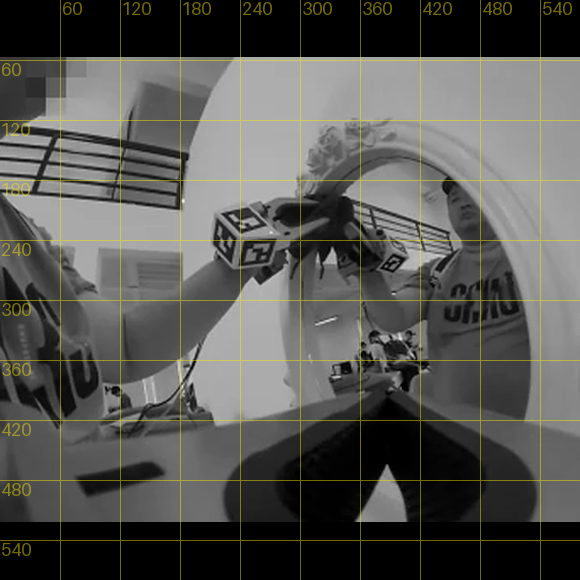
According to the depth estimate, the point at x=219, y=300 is 431 millimeters from the camera.
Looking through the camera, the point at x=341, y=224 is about 477 millimeters away.
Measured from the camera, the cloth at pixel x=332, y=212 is 467 millimeters away.
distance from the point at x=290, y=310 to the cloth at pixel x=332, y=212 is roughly 238 millimeters
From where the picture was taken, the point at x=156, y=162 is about 2941 millimeters away.
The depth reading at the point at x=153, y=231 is 2624 millimeters.
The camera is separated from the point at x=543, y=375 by 156 millimeters.
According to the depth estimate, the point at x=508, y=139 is 173 millimeters from the camera.
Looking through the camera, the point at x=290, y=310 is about 585 millimeters away.
